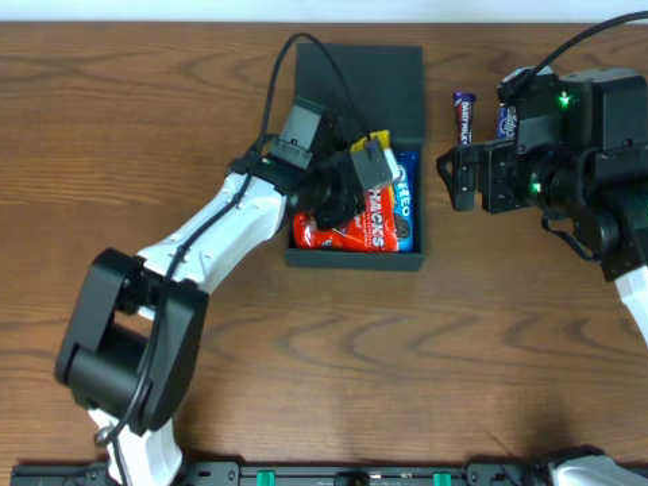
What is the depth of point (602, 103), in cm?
45.7
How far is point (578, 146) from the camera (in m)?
0.49
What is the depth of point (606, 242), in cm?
44.0
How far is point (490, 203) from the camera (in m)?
0.59
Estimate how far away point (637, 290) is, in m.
0.43
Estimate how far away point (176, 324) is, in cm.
45.8
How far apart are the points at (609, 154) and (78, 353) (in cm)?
43.6
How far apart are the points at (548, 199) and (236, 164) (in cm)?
30.5
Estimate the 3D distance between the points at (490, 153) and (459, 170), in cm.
3.4
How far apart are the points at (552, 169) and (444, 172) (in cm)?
13.4
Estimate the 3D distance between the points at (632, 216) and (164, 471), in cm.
52.0
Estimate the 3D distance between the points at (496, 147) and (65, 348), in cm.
40.8
